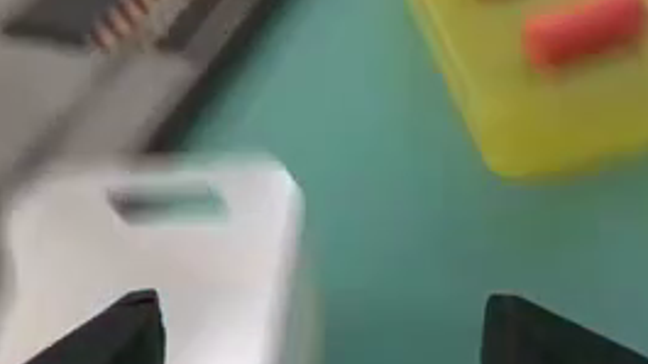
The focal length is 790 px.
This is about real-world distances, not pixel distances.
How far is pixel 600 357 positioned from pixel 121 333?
0.171 ft

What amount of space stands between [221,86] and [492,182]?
0.624 feet

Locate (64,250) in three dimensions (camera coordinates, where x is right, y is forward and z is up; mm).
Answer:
(-125, 372, -33)

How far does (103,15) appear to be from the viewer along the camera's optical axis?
235.9 centimetres

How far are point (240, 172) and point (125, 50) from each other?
1969mm

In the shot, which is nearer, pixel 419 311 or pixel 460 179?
pixel 419 311

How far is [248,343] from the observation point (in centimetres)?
36.8

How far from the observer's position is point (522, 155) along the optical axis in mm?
393

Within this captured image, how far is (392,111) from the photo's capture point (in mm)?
459

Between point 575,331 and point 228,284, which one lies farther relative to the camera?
point 228,284

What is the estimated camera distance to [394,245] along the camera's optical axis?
392 millimetres

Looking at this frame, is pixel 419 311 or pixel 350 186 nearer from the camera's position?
pixel 419 311

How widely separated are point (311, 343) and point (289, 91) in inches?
7.49

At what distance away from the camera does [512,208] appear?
393mm

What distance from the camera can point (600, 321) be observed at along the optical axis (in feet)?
1.120

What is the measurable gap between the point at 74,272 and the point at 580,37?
0.293 metres

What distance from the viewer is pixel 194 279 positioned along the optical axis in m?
0.391

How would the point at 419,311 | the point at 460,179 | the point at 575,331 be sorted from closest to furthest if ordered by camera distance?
1. the point at 575,331
2. the point at 419,311
3. the point at 460,179

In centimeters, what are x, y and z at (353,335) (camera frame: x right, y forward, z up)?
(1.3, 36.2, -7.0)

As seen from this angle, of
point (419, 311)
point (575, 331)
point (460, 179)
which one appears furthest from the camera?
point (460, 179)

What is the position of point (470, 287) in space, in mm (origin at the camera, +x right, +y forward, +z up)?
(66, 367, -48)

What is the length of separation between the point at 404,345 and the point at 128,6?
2202mm

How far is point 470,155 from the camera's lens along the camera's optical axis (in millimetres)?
423
